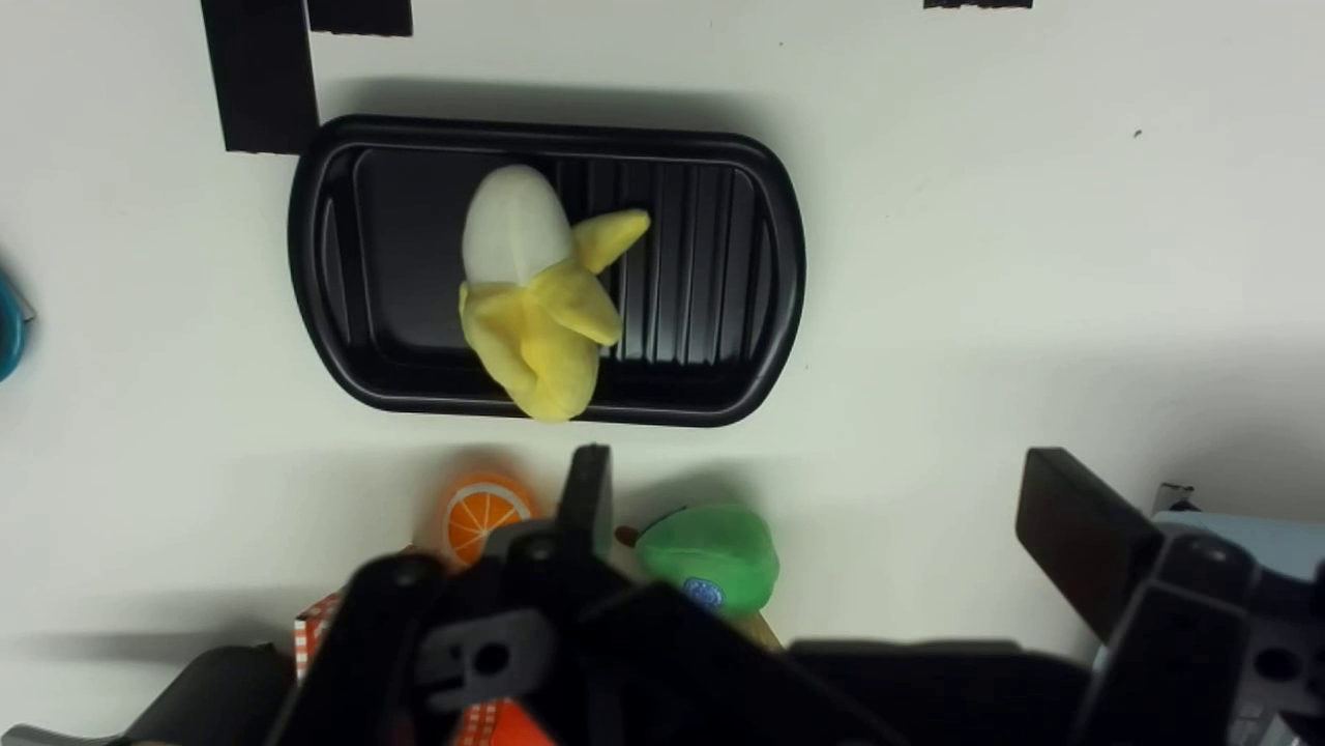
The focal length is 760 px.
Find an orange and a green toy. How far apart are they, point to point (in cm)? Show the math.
Orange: pixel (484, 504), depth ≈ 42.8 cm
Green toy: pixel (706, 547), depth ≈ 41.6 cm
Gap across the image ≈ 12.6 cm
Depth gap = 42.8 - 41.6 = 1.2 cm
Total distance = sqrt(gap across the image^2 + depth gap^2) = sqrt(12.6^2 + 1.2^2) = 12.7 cm
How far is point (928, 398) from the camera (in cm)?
43.6
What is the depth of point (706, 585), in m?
0.415
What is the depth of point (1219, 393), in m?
0.432
